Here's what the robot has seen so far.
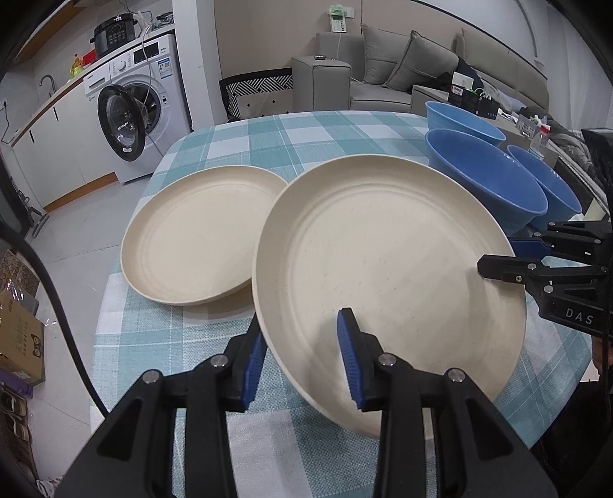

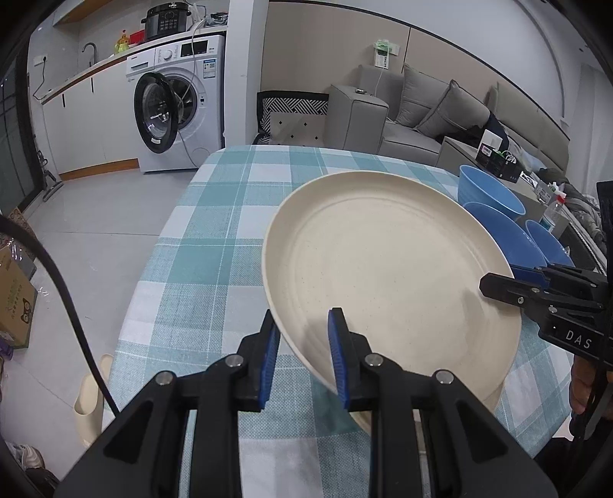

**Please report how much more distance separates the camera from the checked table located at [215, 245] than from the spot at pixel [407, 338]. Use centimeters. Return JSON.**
{"value_cm": 14.6}

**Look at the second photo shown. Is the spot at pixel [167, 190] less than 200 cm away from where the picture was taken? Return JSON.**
{"value": true}

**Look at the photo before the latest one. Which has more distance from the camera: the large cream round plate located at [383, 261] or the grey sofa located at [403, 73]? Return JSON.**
{"value": "grey sofa"}

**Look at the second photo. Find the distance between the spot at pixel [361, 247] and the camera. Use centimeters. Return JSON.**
{"value_cm": 16.5}

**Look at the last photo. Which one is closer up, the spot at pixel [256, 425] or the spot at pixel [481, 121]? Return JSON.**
{"value": "spot at pixel [256, 425]"}

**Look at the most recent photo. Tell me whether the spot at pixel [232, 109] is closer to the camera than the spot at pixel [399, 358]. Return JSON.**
{"value": false}

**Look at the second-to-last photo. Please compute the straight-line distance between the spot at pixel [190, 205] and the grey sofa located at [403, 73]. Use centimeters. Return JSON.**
{"value_cm": 147.4}

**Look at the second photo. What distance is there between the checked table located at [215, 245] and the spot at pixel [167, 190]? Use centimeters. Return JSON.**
{"value_cm": 115.8}

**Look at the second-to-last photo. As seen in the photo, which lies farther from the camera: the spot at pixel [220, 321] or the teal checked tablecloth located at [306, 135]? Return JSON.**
{"value": "teal checked tablecloth located at [306, 135]"}

